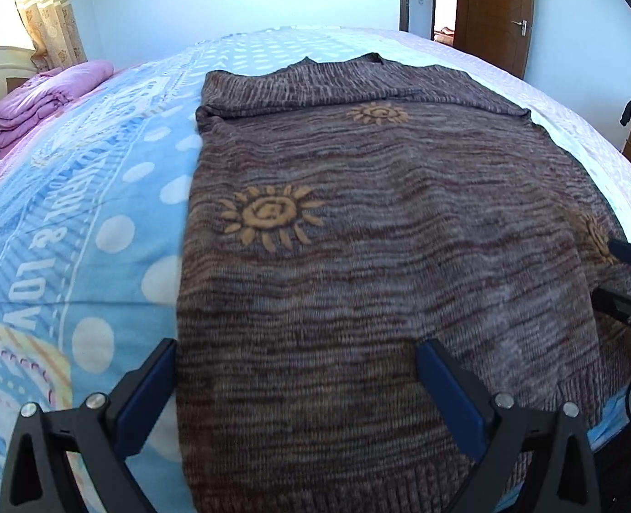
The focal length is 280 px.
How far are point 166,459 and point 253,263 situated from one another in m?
0.094

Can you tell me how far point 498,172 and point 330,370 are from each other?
0.183 m

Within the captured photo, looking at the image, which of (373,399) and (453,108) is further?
(453,108)

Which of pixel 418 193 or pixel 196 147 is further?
pixel 196 147

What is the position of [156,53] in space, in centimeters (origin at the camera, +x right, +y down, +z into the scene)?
(-120.5, -160.4, 148.2)

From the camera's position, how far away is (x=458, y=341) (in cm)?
10.5

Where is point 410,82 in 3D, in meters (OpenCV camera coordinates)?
(0.123, -0.218, 0.288)

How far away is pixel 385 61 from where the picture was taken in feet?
1.179

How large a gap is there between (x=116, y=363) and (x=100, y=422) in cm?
5.8

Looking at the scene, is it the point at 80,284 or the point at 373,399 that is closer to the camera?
the point at 373,399

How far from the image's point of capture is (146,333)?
0.342ft

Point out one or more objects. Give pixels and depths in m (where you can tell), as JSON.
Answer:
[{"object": "brown knit sweater", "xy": [375, 248], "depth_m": 0.130}, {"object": "bed", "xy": [55, 224]}]

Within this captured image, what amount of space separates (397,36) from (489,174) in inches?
40.16

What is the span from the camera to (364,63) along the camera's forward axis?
1.046 feet

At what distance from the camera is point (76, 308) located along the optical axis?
0.352 ft

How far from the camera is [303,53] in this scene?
1.528 ft

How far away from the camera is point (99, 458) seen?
3.5cm

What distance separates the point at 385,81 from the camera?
0.895 ft
